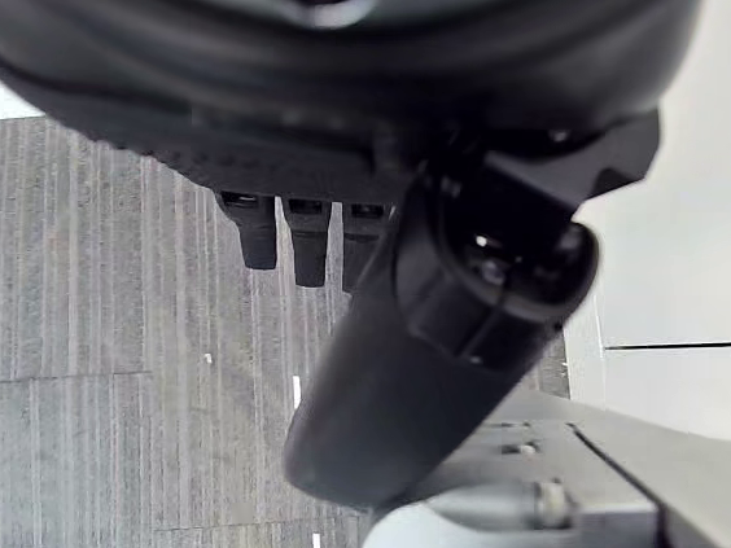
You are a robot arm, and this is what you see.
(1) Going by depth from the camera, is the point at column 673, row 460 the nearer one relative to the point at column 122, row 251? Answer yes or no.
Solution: yes
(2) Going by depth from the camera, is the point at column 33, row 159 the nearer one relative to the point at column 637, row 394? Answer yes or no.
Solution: no
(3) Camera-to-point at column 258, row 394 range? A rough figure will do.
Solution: about 52cm
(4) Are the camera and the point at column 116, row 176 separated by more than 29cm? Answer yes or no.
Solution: yes
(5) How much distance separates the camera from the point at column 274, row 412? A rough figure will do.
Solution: about 52cm
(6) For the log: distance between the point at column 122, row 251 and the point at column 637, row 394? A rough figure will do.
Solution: about 70cm
